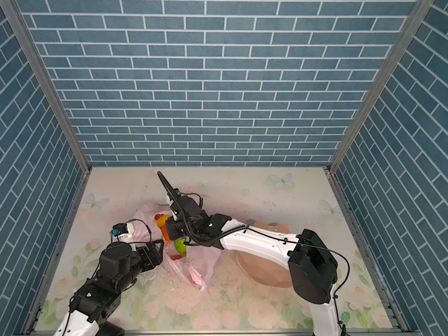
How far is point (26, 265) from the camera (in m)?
0.840
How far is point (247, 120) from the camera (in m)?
1.070
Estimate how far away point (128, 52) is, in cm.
86.3
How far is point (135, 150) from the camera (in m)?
1.195
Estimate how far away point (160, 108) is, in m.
1.031
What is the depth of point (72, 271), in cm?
91.2
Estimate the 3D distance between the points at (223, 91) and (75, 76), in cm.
53.8
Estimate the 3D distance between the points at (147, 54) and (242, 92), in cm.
36.9
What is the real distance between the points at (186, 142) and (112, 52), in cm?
45.0
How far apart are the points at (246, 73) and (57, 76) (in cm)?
68.1
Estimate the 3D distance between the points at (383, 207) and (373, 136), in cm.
27.9
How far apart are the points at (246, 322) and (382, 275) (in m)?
0.554
